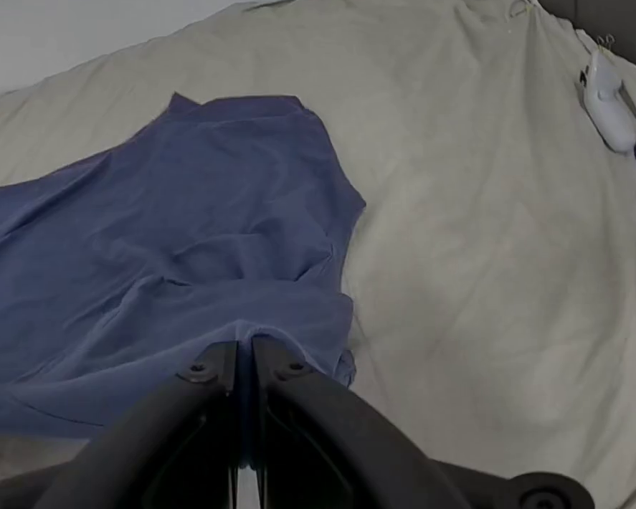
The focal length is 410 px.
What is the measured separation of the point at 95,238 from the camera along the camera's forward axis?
0.377m

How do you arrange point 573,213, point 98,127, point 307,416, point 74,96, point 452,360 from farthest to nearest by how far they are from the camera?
point 74,96, point 98,127, point 573,213, point 452,360, point 307,416

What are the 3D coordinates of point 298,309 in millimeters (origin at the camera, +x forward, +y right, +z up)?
(282, -13, -38)

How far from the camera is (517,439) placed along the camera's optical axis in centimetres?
22.7

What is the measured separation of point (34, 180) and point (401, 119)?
500 mm

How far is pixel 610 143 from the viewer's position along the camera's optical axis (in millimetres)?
348

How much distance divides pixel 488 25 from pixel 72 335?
0.679 meters

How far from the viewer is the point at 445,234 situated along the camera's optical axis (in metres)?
0.337

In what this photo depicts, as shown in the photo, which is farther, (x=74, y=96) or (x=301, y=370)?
(x=74, y=96)

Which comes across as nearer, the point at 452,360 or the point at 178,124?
the point at 452,360

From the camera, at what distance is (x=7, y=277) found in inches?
13.89

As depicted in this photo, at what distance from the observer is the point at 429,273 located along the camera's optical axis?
31.6 centimetres

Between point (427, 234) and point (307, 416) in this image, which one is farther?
point (427, 234)

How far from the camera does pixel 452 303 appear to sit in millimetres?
296

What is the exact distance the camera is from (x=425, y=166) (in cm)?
38.9

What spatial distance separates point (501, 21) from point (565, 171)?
0.347 m

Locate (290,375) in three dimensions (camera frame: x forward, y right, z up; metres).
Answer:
(0.091, -0.006, -0.027)

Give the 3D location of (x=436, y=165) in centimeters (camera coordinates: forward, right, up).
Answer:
(38.5, 11.7, 8.2)

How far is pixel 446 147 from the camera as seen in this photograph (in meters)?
0.398

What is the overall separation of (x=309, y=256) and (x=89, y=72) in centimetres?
87.3

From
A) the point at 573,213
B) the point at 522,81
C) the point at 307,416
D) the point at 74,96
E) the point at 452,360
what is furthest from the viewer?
the point at 74,96

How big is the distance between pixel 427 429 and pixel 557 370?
0.312ft

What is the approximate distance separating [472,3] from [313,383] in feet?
2.443
